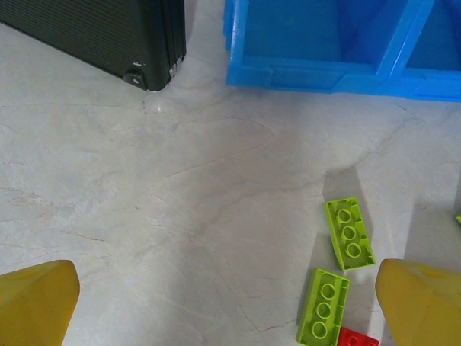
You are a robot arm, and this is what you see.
**Question:** If the gripper moved a little to the left in this view, would it get closer to the red lego at (349,334)?
**Answer:** no

**Question:** Should a stitched panorama frame go on the left or right edge to reveal more space on the side of the gripper opposite the red lego at (349,334)?
**Answer:** left

